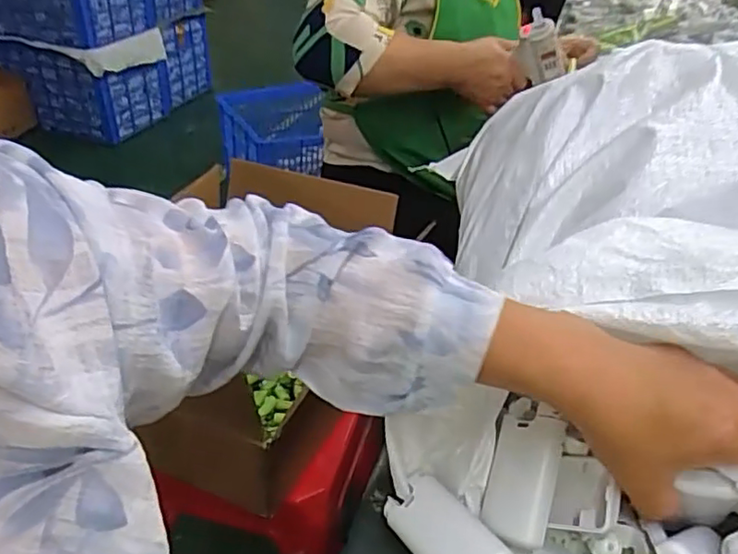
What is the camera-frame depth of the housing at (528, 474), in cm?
39.5
